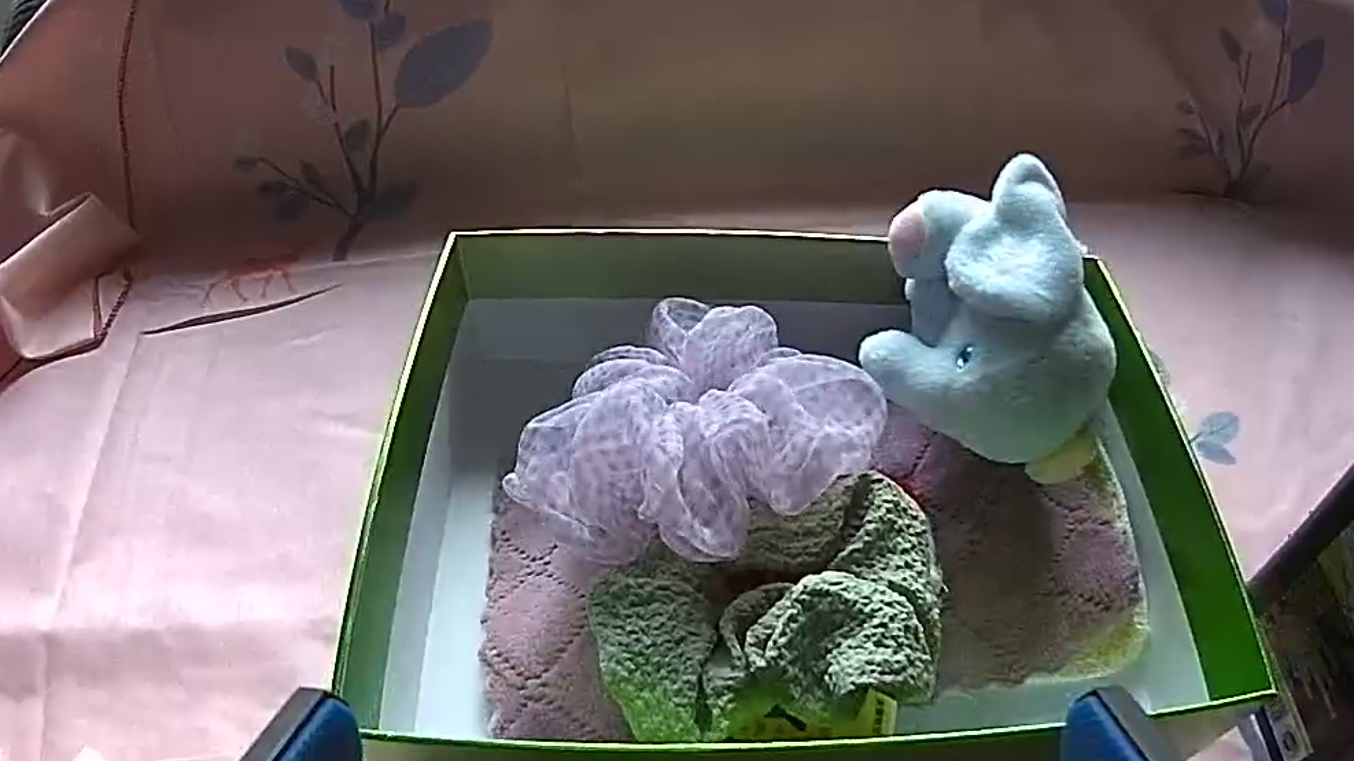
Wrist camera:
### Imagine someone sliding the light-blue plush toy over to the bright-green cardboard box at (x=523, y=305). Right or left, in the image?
Left.

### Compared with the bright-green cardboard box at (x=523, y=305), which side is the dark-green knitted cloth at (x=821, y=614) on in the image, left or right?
Right.

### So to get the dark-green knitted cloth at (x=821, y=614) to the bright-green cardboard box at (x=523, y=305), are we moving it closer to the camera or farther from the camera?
Farther.

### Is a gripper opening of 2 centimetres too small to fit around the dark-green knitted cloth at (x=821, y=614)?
Yes.

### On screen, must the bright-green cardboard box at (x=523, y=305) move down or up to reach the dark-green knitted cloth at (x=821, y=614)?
Down.

